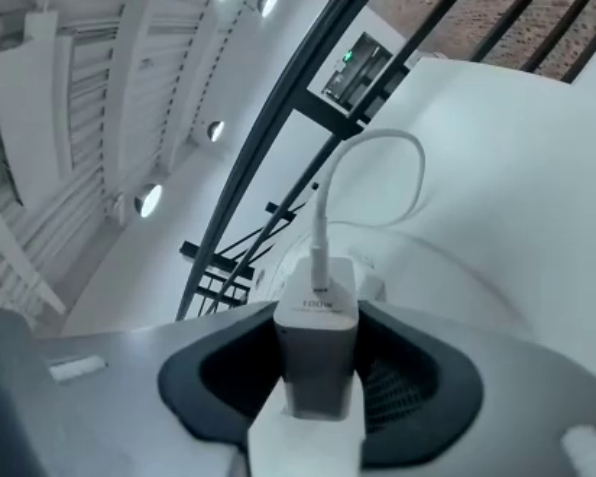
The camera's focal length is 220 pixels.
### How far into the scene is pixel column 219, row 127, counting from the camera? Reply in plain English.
The camera's distance to pixel column 219, row 127 comes out to 4.76 metres.

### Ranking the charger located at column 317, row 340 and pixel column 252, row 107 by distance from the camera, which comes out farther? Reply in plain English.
Of the charger located at column 317, row 340 and pixel column 252, row 107, the one sitting further away is pixel column 252, row 107.

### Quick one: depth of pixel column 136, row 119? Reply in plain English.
Relative to the camera, pixel column 136, row 119 sits at a depth of 2.87 metres.

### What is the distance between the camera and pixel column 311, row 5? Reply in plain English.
The camera sees pixel column 311, row 5 at a depth of 2.97 metres.

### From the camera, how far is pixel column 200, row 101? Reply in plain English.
The distance from the camera to pixel column 200, row 101 is 4.78 metres.

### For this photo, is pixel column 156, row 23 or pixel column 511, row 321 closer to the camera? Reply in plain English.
For pixel column 156, row 23 versus pixel column 511, row 321, closer to the camera is pixel column 511, row 321.

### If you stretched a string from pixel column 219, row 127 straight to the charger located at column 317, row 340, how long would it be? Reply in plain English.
The actual distance between pixel column 219, row 127 and the charger located at column 317, row 340 is close to 5.72 metres.

